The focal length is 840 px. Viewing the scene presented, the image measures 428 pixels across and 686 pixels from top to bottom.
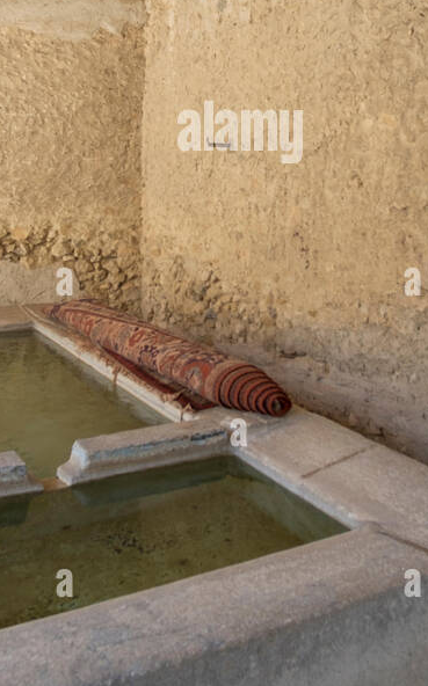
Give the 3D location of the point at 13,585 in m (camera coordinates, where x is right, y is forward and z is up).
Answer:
(-0.56, 2.55, -0.66)

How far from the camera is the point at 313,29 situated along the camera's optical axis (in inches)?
194

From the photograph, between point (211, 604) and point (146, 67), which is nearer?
point (211, 604)

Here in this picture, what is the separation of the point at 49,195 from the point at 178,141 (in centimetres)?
140

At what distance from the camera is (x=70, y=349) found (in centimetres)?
494

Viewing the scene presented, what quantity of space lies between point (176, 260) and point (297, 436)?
3.80 m

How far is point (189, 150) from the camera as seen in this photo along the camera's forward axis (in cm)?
665

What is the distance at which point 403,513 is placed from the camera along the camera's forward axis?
270 cm

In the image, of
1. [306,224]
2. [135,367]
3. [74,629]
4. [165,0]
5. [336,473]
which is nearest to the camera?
[74,629]

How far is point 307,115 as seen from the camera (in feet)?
16.4

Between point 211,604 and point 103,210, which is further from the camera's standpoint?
point 103,210

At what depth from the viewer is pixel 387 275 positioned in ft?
14.5

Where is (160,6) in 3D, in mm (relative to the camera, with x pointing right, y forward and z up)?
(-489, 7220, 3033)

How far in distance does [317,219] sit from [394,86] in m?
1.02

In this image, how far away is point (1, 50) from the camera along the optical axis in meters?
7.12

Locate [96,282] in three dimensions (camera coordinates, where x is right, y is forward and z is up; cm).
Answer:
(-109, 792, 60)

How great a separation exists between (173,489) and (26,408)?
122 cm

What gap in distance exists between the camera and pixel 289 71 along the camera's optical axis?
17.0 ft

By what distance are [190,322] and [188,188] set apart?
1.08m

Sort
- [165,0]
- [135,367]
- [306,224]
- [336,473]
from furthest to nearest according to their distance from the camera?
[165,0] → [306,224] → [135,367] → [336,473]

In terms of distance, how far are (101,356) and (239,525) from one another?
6.15 feet

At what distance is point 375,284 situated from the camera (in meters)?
4.53

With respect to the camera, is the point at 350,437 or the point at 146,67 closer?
the point at 350,437
